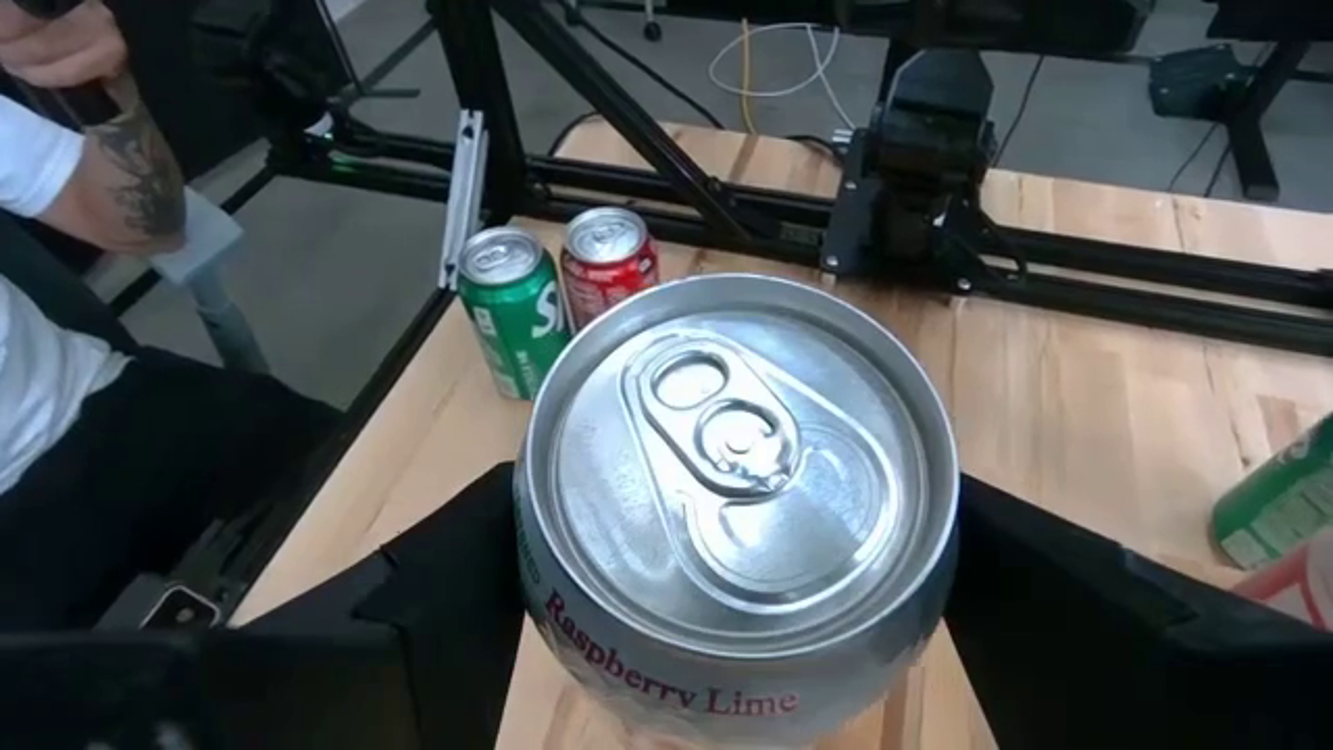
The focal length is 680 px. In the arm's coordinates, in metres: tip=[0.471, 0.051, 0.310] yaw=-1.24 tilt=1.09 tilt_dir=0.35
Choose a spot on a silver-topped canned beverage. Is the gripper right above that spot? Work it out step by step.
Silver-topped canned beverage: pixel (734, 451)
Spot straight below the gripper: (744, 489)
Error right in the picture ≈ -0.004 m
Error up in the picture ≈ -0.010 m, after correcting for the viewing angle (in raw pixels, the point is above the landing spot)
Picture right, in the arm's axes = (cos(yaw), sin(yaw)) = (cos(-1.24), sin(-1.24)) = (0.325, -0.946)
Picture up, in the arm's axes = (-sin(yaw), cos(yaw)) = (0.946, 0.325)
Move = error right × picture right + error up × picture up = -0.004 × (0.325, -0.946) + (-0.010) × (0.946, 0.325) = (-0.011, 0.001) m
Target = tip + move = (0.471, 0.051) + (-0.011, 0.001) = (0.460, 0.052) m
Distance to move = √((-0.011)² + 0.001²) = 0.011 m
Lined up (within 0.02 m)? 0.011 < 0.02, so yes
